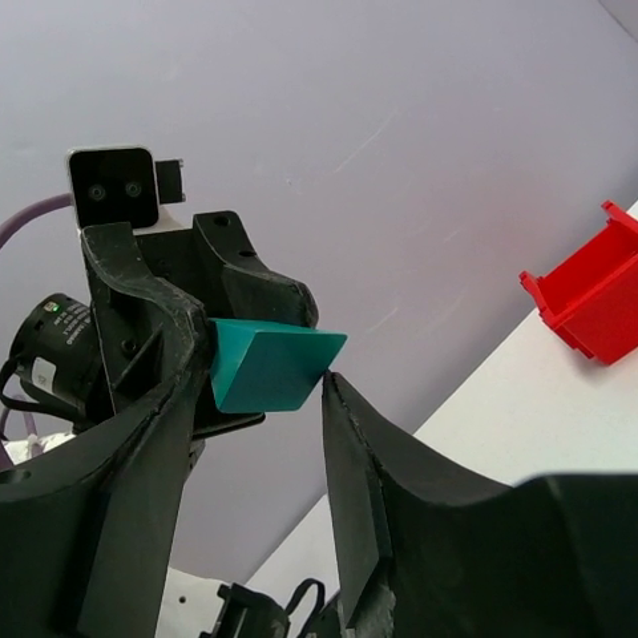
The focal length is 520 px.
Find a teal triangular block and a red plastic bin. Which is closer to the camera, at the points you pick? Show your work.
Teal triangular block: at (269, 366), depth ≈ 13.1 cm
Red plastic bin: at (622, 286), depth ≈ 46.6 cm
Compare the depths: 13.1 < 46.6
Closer to the camera: teal triangular block
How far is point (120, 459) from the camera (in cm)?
8.5
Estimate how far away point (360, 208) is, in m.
0.704
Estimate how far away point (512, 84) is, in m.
0.666
